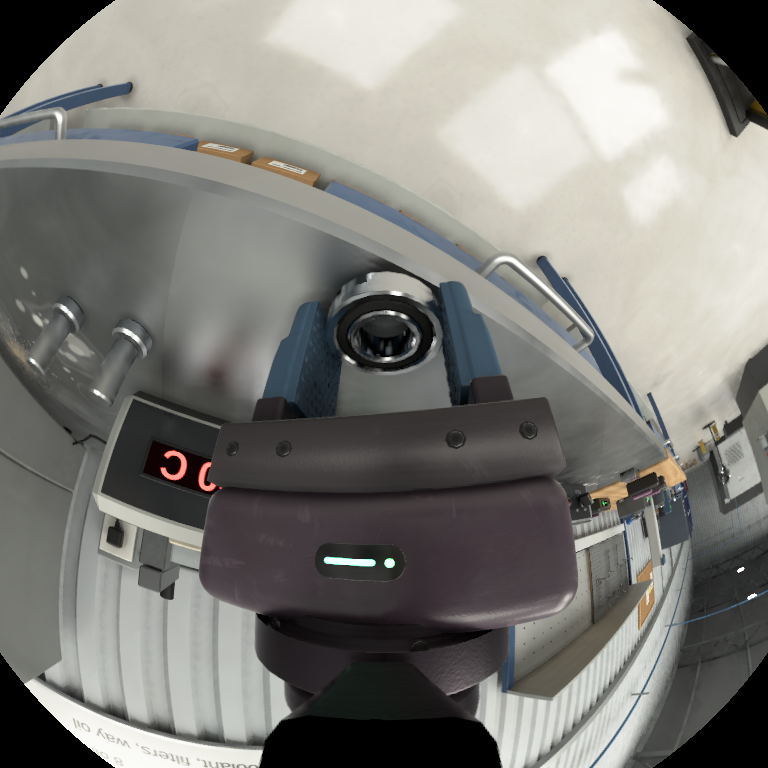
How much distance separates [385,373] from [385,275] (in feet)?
0.17

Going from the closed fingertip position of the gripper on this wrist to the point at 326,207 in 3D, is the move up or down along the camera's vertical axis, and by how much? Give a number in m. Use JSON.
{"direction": "up", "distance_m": 0.049}

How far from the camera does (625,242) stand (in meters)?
0.79

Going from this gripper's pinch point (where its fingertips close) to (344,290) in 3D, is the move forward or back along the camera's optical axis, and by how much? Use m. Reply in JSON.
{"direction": "back", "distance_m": 0.018}

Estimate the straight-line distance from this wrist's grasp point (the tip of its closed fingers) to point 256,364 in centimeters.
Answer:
9.5

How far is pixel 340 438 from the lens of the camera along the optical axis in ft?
0.22

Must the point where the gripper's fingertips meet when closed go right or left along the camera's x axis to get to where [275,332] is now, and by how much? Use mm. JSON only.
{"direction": "left", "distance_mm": 61}

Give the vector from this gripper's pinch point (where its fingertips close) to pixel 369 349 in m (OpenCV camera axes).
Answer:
(-0.007, 0.012, 0.003)

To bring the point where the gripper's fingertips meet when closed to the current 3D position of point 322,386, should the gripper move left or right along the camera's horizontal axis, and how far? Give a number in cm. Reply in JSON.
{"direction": "left", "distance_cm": 2.5}

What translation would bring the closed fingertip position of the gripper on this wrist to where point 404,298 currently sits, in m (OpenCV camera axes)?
(0.007, -0.003, -0.026)

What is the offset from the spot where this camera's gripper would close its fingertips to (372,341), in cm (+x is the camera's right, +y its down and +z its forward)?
(-0.6, 0.8, 0.7)

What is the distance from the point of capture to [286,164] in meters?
0.51

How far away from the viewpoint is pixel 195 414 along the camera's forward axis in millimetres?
218

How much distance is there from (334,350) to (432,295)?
50mm

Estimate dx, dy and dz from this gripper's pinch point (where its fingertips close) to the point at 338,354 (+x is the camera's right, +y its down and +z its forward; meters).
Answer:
(-0.022, 0.015, 0.000)

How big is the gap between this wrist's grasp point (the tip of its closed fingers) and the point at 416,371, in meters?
0.06

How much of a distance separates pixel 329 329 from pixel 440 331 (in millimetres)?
47

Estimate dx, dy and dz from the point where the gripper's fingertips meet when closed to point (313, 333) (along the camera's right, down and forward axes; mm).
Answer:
(-28, 9, -20)

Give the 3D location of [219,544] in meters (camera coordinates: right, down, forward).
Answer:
(-0.041, 0.040, 0.055)

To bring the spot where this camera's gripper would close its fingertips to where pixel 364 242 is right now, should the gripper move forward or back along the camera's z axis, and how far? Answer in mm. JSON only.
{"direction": "back", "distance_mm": 21}
